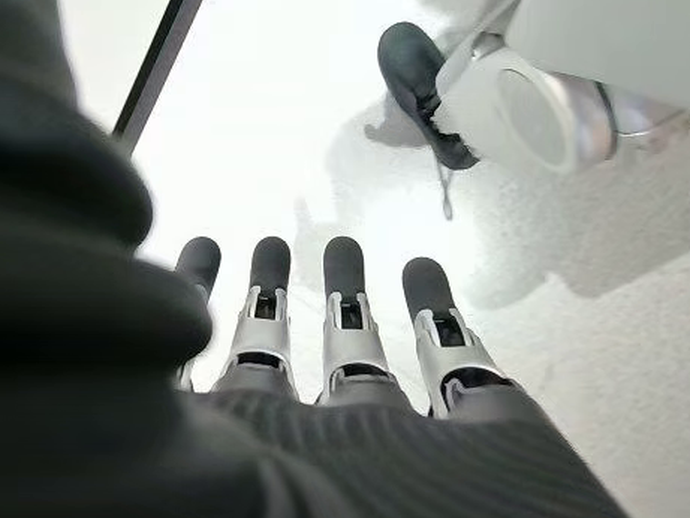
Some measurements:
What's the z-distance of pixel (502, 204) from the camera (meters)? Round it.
Approximately 0.57 m.
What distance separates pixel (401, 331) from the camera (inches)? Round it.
Around 23 in.
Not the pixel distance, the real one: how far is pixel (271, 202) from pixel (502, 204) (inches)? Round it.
Roughly 11 in.
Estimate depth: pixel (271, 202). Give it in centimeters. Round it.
Around 59 cm.
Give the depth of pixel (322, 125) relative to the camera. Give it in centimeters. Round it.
Somewhere near 58 cm.
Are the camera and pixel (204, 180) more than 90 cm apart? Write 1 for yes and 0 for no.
0
